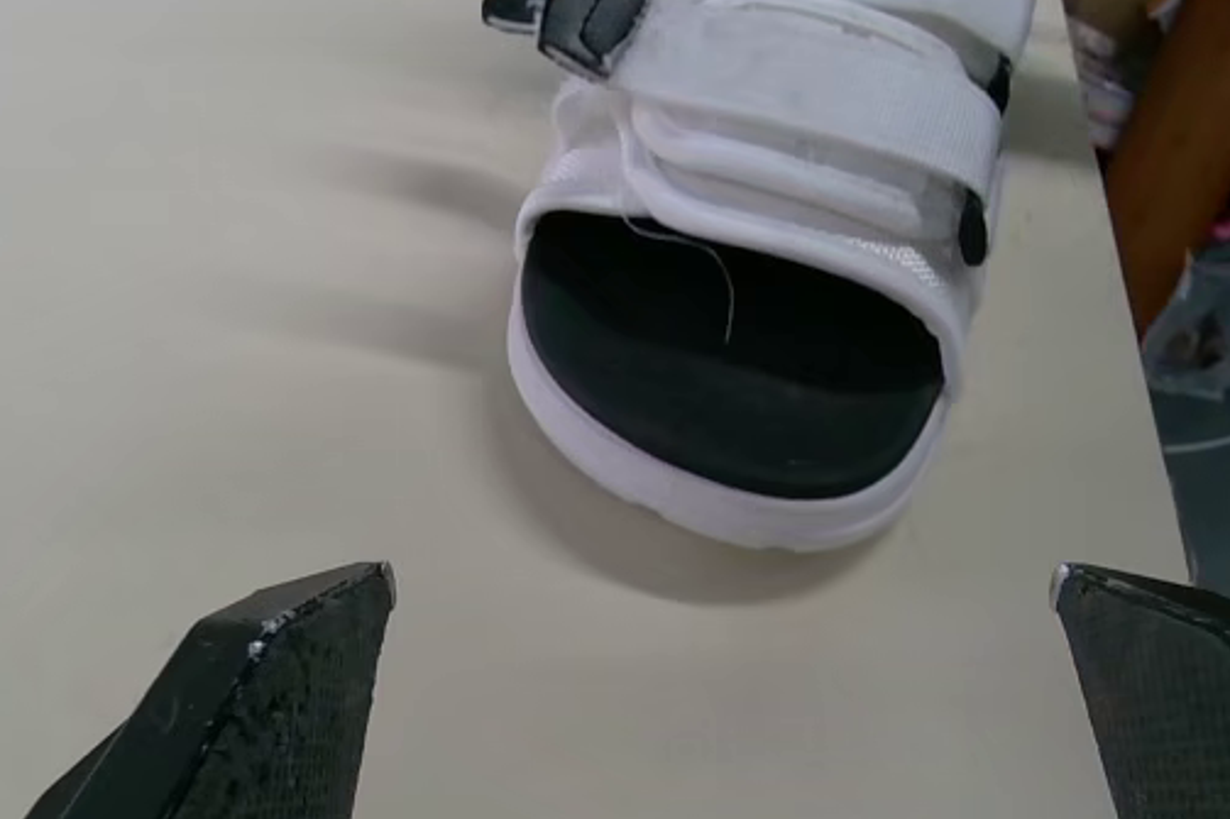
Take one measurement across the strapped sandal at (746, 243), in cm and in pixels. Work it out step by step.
Physical size ≈ 8.8 cm
Edge pixels: (517, 243), (989, 243)
Size in pixels = 989 − 517 = 472 px
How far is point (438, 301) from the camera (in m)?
0.215
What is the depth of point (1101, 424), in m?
0.216
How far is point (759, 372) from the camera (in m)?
0.177
